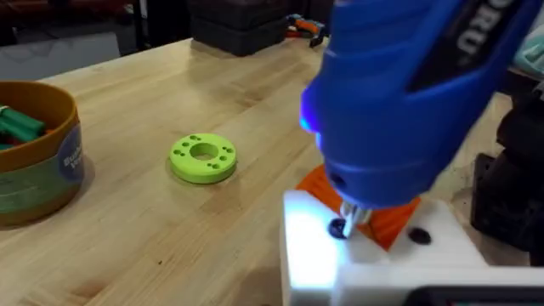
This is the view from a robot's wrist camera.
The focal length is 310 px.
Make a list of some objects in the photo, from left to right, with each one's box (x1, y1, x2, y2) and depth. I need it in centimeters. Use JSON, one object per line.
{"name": "brown round container", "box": [0, 82, 82, 226], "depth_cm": 29.1}
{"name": "green cylindrical object", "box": [0, 107, 45, 135], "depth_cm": 29.8}
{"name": "green cylindrical object", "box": [0, 117, 38, 142], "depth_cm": 29.6}
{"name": "lime green plastic ring", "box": [169, 133, 236, 184], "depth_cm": 43.2}
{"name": "black plastic part", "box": [191, 17, 287, 56], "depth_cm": 73.9}
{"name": "orange plastic part", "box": [295, 20, 320, 34], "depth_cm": 94.5}

